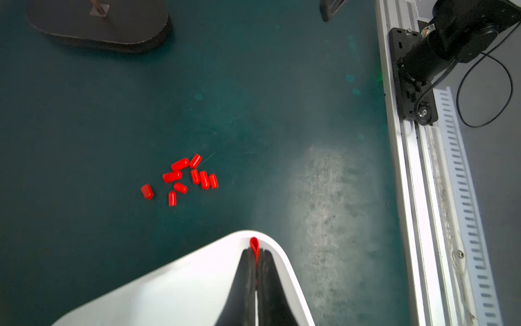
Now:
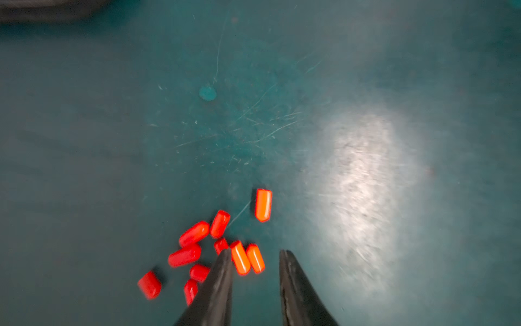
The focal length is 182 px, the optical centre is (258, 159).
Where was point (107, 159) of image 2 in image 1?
[135, 121]
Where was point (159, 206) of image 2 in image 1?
[161, 149]
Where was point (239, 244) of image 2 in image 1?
[205, 173]
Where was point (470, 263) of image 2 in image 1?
[330, 197]
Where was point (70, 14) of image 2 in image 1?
[135, 50]
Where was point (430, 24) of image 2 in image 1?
[311, 83]
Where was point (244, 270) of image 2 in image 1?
[206, 186]
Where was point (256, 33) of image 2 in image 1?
[228, 74]
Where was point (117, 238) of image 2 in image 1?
[131, 165]
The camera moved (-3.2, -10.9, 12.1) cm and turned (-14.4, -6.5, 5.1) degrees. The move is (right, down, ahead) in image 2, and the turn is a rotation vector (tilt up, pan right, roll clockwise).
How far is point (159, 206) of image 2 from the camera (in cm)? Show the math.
Same point in image 1: (161, 149)
Lens distortion: small
Corrected for the turn = (161, 149) rotated by (14.4, 6.5, -5.1) degrees = (180, 111)
Shift in y = 111 - 206 = -95 px
Pixels from centre = 111 - 159 = -48 px
Depth = (focal length * move down - pixels from centre * move ahead) / shift = (182 * (-10.9) - (-48) * 12.1) / (-95) = (-1983.8 - (-580.8)) / (-95) = -1403 / (-95) = 14.8 cm
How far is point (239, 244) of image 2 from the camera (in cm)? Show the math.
Same point in image 1: (205, 173)
Lens distortion: small
Corrected for the turn = (205, 173) rotated by (14.4, 6.5, -5.1) degrees = (226, 131)
Shift in y = 131 - 244 = -113 px
Pixels from centre = 131 - 159 = -28 px
Depth = (focal length * move down - pixels from centre * move ahead) / shift = (182 * (-10.9) - (-28) * 12.1) / (-113) = (-1983.8 - (-338.8)) / (-113) = -1645 / (-113) = 14.6 cm
